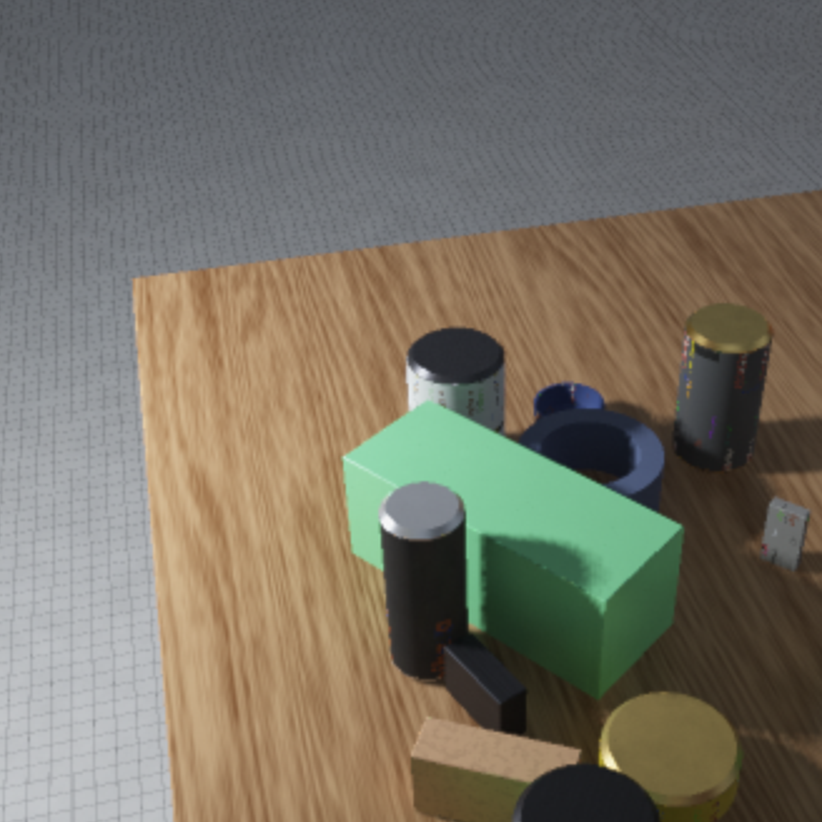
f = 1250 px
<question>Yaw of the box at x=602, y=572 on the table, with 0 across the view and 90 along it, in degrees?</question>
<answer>42</answer>
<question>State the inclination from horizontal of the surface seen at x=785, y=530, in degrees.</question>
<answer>90</answer>
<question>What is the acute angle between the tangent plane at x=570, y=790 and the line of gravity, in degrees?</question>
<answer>90</answer>
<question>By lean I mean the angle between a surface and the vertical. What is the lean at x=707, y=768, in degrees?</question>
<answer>90</answer>
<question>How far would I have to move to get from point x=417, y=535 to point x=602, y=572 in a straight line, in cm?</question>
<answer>12.1</answer>
